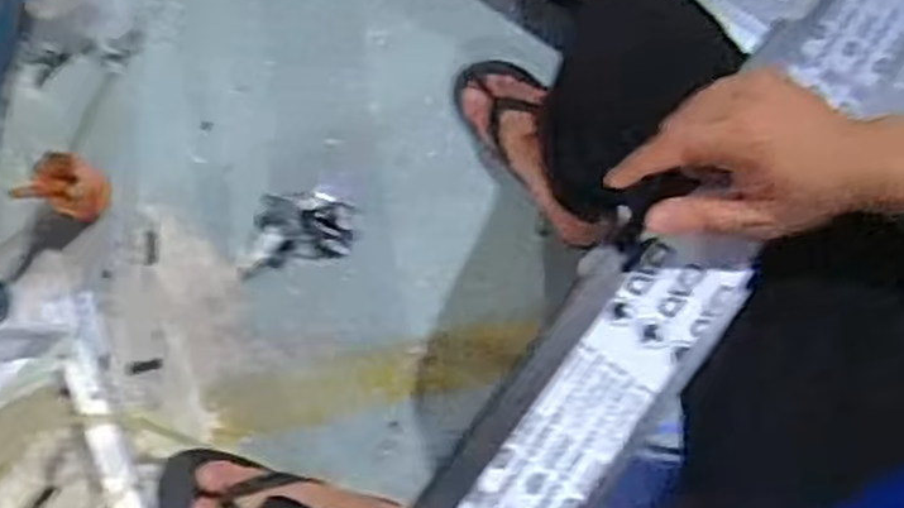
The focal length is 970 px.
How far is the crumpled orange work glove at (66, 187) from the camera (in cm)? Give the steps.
Endpoints: (31, 171), (110, 202)
Actual size ≈ 10.5 cm
Apparent size = √((110 − 31)² + (202 − 171)²) = 85 px
Depth = focal length × actual size / apparent size = 970 × 10.5 / 85 = 119.8 cm
